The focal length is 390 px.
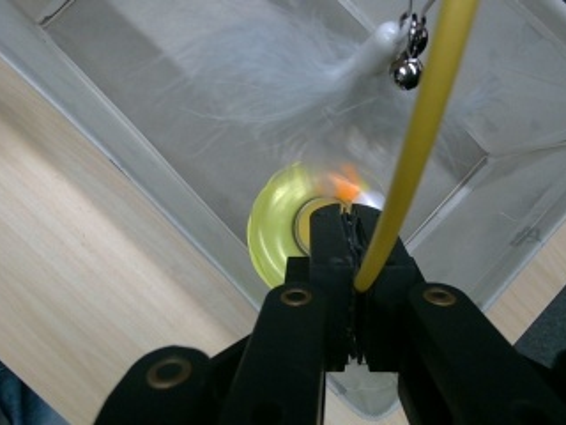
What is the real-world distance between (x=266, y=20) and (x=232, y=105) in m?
0.103

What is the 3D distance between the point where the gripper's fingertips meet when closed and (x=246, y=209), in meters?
0.311

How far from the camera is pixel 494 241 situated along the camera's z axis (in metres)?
0.273

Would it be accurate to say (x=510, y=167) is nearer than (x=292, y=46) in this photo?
Yes

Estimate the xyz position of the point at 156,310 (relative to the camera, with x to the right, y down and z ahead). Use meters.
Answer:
(-0.135, 0.106, 0.424)

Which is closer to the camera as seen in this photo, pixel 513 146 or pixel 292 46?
pixel 513 146

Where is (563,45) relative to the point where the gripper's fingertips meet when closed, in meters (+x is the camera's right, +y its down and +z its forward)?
(0.180, -0.127, 0.143)

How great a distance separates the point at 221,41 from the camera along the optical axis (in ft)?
1.401

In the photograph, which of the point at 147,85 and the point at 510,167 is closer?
the point at 510,167

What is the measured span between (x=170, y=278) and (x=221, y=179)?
0.121m

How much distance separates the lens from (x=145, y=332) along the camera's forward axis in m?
0.423

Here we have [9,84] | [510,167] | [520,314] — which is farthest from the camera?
[9,84]

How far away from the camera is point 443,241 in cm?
36.1

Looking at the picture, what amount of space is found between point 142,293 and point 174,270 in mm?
42

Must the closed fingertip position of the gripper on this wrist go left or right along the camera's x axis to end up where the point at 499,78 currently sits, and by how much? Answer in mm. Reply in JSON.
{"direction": "right", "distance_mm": 176}

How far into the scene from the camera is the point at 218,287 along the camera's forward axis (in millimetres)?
423

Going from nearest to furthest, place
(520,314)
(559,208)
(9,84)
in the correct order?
(559,208), (520,314), (9,84)

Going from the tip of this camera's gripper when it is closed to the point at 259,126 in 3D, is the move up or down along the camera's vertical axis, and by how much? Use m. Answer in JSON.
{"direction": "up", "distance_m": 0.102}

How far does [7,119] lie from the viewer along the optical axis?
1.431 ft

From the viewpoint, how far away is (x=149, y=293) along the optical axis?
425 mm

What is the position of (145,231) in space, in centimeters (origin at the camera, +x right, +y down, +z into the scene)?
(-14.8, 2.0, 42.7)

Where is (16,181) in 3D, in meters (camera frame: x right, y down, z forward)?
(-0.286, -0.033, 0.433)

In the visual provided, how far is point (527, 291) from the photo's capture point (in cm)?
41.1

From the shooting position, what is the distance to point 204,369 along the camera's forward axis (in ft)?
0.194

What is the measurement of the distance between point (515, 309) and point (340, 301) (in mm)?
420

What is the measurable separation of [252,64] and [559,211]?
12.94 inches

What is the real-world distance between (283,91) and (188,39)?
0.119 m
